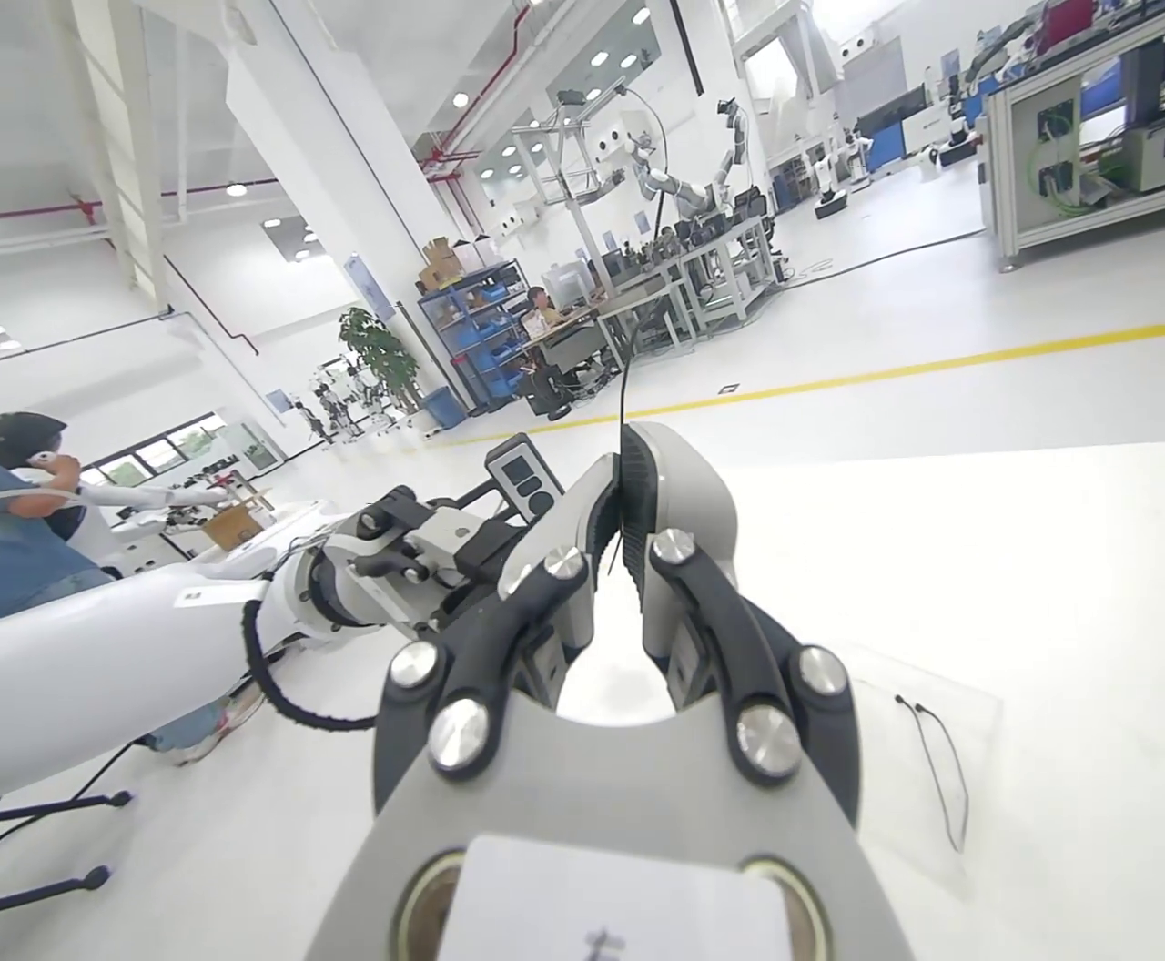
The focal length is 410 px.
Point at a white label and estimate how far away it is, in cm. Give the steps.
Pixel: (528, 899)
Edges: (454, 898), (782, 898)
Size in the image = 782 − 454 = 328 px
Physical size ≈ 3.5 cm
Distance from the camera = focal length × physical size / size in the image = 410 × 3.5 / 328 = 4.4 cm
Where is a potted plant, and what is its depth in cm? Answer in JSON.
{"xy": [361, 331], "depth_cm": 493.2}
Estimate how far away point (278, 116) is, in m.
3.73
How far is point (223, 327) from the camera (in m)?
5.57
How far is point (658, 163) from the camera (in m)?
4.06
